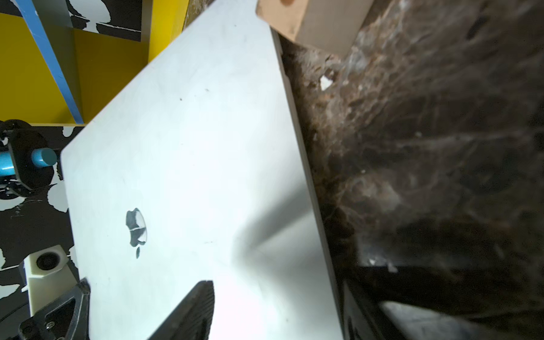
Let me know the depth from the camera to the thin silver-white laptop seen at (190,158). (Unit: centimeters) About 12.9 centimeters.
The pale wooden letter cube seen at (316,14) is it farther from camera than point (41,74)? no
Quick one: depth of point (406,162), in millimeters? Its depth is about 71 millimeters.
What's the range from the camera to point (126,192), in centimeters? Approximately 16.9 centimeters.
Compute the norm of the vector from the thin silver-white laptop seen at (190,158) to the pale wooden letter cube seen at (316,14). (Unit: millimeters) Straight line: 100 millimeters.
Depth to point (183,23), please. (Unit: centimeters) It's roughly 25.2 centimeters from the lens.
